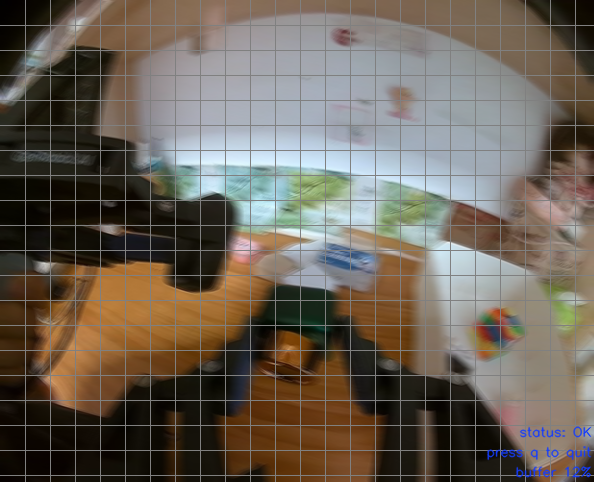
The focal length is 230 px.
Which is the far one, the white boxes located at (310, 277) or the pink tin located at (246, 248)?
pink tin
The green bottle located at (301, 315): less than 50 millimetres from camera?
no
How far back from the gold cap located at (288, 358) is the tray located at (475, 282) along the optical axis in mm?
214
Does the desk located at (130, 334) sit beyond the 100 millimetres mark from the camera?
yes
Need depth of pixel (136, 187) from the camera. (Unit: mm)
60
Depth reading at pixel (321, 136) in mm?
387
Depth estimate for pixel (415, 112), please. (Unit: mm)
308
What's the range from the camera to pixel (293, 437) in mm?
177
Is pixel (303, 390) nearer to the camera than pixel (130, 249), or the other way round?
pixel (130, 249)
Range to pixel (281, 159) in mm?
436
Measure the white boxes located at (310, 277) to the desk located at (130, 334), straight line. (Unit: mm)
271
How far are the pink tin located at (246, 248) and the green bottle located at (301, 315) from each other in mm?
291
